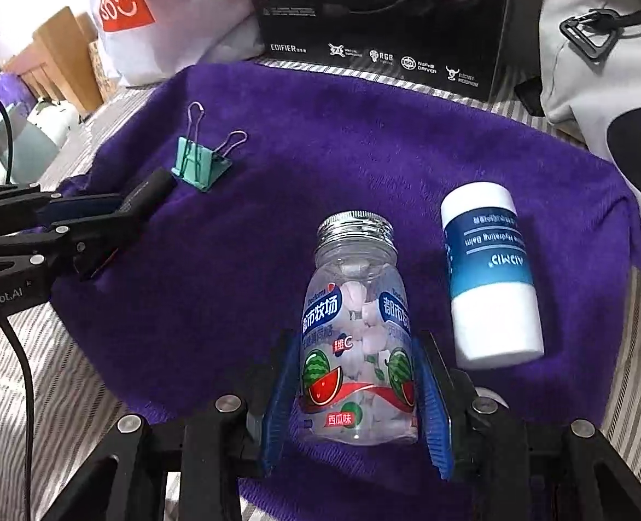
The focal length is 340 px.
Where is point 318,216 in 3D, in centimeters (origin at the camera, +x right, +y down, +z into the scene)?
(-0.1, -2.3, 17.9)

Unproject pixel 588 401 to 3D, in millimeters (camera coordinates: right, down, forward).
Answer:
(97, 54, 87)

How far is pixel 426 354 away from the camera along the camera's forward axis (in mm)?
93

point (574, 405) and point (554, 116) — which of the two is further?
point (554, 116)

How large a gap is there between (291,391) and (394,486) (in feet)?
0.222

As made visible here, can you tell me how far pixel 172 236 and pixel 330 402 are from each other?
0.150 metres

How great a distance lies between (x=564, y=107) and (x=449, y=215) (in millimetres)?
118

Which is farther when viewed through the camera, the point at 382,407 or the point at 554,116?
the point at 554,116

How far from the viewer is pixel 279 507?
9.5 cm

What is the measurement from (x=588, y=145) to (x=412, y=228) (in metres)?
0.118

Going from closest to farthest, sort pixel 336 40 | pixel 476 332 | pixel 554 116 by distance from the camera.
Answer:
pixel 476 332
pixel 554 116
pixel 336 40

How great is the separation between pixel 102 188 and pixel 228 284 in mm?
135

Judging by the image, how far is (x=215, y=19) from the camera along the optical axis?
0.237m

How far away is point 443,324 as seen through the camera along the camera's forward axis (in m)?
0.140

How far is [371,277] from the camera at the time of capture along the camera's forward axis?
10.3cm

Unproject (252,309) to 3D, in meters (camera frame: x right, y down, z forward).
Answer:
(-0.034, 0.024, 0.162)

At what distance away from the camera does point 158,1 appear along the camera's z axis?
19.4 centimetres

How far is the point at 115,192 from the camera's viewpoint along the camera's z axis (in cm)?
21.7

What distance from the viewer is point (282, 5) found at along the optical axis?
221mm

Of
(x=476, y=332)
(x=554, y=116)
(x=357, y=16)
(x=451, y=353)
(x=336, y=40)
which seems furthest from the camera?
(x=336, y=40)

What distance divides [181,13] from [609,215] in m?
0.341

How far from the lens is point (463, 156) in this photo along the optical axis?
16.9cm
